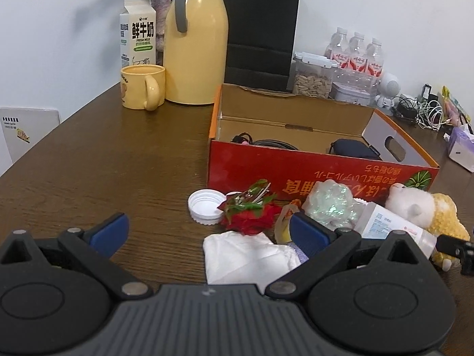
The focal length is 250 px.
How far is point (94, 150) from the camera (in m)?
0.350
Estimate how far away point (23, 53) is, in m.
0.749
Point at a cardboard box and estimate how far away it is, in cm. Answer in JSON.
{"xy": [306, 122], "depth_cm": 46.2}
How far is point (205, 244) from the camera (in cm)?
21.7
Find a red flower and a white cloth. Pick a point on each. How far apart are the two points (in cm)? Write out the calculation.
Red flower: at (244, 222), depth ≈ 21.1 cm
White cloth: at (237, 258), depth ≈ 19.6 cm
Offset in the image plane ≈ 2.9 cm
Depth offset = 21.1 − 19.6 = 1.5 cm
Straight-line distance = √(offset in the image plane² + depth offset²) = √(2.9² + 1.5²) = 3.3 cm
